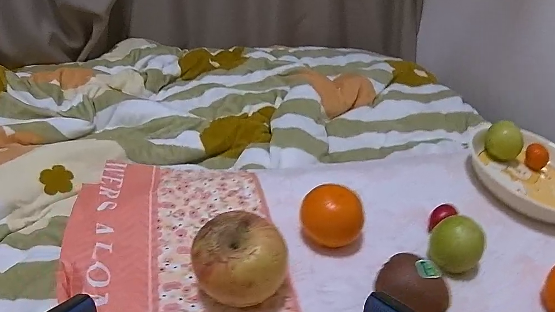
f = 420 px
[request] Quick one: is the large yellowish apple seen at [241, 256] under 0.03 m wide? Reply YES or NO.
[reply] NO.
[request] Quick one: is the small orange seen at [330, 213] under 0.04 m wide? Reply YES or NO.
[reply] NO.
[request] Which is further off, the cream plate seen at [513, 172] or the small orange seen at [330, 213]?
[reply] The cream plate.
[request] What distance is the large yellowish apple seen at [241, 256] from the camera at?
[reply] ~28.9 cm.
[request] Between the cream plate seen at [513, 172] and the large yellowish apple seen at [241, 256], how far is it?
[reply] ~41.0 cm.
